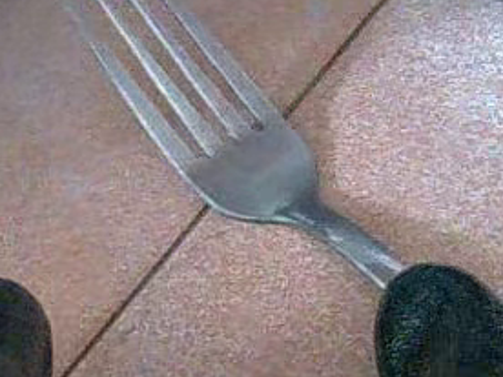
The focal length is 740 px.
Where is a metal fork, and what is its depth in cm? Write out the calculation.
Pixel: (243, 157)
Opposite edges: (184, 175), (270, 102)
Size in pixels = sqrt((270 - 184)^2 + (175 - 102)^2) = 113 px
Real size ≈ 2.4 cm
Distance = focal length * real size / size in pixels = 740 * 2.4 / 113 = 15.7 cm
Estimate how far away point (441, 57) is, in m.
0.14
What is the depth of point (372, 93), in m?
0.14
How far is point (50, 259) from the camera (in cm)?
14.4
